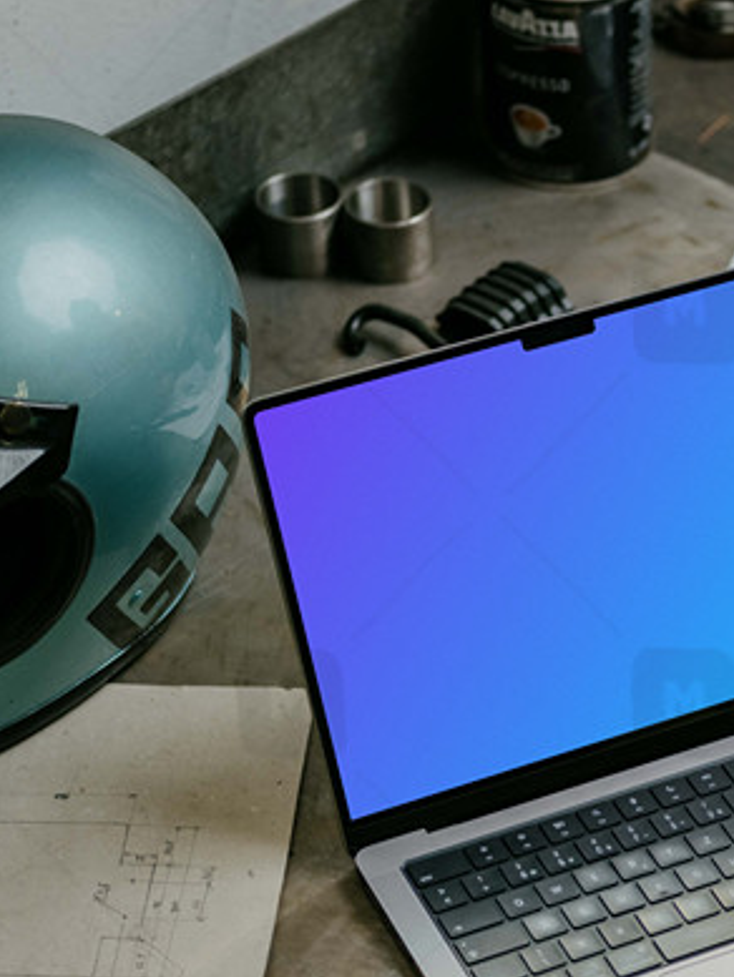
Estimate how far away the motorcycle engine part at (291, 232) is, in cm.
154.0
